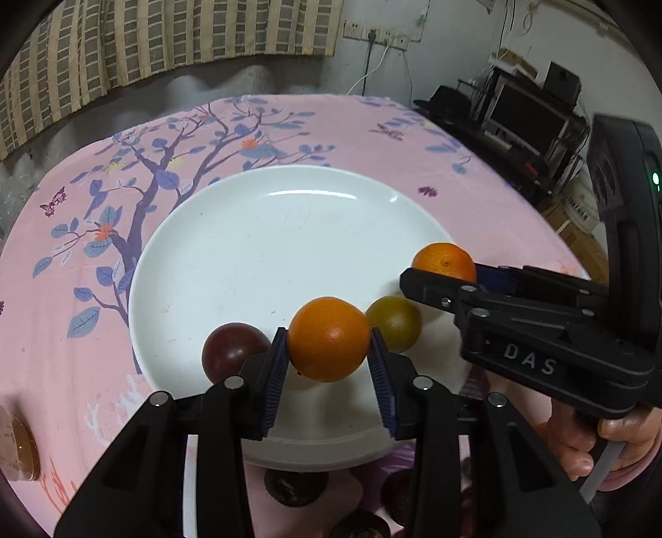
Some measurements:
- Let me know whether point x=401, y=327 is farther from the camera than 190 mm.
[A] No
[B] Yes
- A
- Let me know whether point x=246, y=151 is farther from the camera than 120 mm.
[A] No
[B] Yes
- B
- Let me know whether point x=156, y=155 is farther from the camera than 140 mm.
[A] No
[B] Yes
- B
